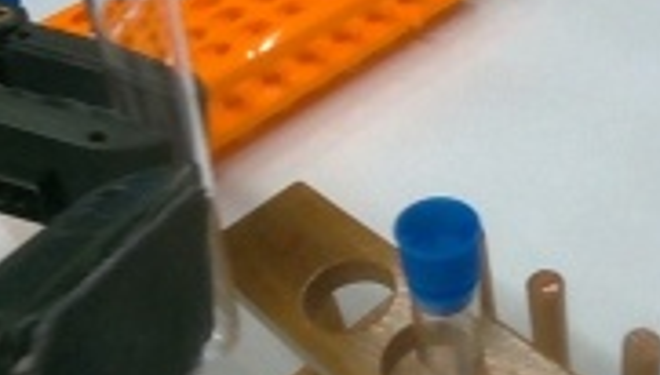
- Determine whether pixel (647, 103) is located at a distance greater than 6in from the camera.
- Yes
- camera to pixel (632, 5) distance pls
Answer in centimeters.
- Roughly 40cm.
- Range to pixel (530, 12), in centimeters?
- I'd say 42cm.
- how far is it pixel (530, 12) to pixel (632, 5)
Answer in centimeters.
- That's roughly 6cm.
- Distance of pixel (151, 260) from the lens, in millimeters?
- I'd say 76mm.
